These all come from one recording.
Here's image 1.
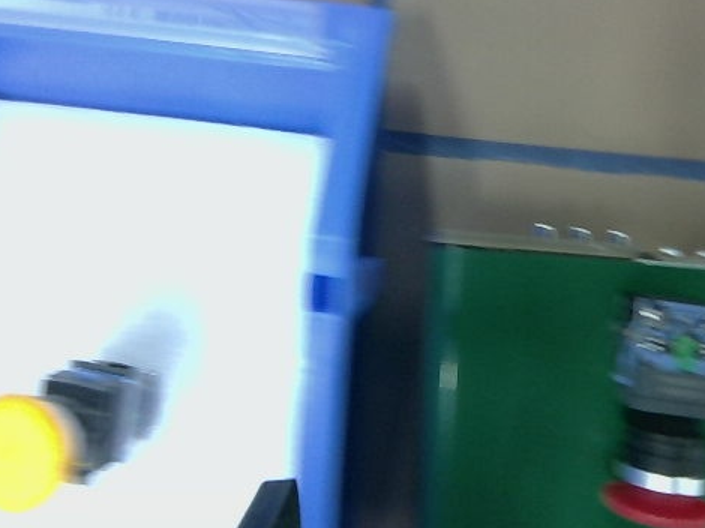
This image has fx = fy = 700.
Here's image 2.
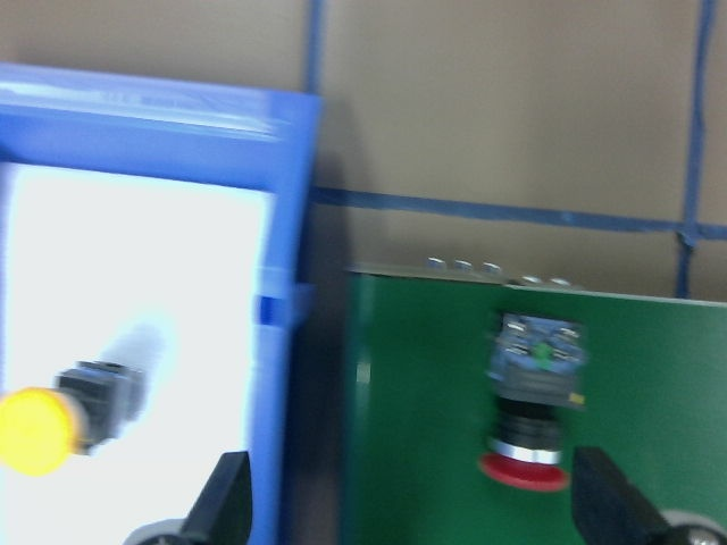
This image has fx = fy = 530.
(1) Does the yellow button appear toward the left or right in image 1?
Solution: Left.
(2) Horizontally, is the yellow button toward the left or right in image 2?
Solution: Left.
